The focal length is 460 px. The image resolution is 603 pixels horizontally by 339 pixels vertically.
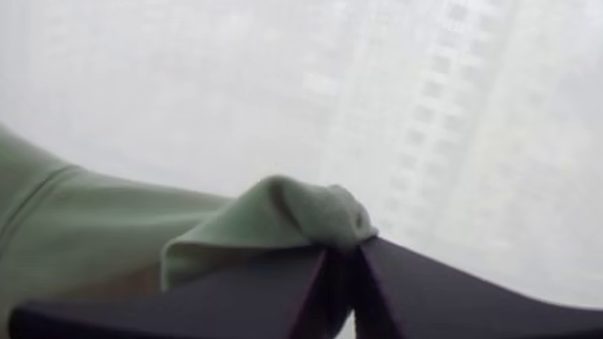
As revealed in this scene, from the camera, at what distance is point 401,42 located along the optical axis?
0.49m

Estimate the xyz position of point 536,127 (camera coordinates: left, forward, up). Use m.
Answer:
(-0.277, 0.493, 0.045)

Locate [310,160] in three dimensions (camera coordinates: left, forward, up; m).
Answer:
(-0.011, 0.560, 0.011)

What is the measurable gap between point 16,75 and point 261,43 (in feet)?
1.36

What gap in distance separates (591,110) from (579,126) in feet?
0.08

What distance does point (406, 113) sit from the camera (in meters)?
0.52

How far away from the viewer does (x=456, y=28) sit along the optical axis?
476mm

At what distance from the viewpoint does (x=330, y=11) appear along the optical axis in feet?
1.62

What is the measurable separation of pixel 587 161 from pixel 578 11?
186 mm

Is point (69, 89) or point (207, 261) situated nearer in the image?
point (207, 261)

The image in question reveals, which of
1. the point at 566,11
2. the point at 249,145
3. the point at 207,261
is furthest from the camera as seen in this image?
the point at 249,145

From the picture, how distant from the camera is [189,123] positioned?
57.4 cm

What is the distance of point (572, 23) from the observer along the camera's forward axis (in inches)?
17.42

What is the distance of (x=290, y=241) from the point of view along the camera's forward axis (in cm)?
9.7

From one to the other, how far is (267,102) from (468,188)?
0.27m

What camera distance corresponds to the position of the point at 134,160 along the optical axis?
2.023ft

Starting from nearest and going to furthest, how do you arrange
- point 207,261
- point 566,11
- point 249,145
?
point 207,261 → point 566,11 → point 249,145

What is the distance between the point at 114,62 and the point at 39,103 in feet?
0.55

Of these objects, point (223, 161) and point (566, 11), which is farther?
point (223, 161)

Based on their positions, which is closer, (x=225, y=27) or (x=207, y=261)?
(x=207, y=261)

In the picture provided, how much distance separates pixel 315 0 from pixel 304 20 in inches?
1.02

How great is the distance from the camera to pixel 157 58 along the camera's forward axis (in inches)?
21.60

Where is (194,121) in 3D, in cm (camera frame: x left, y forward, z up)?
(13.5, 57.1, 5.9)
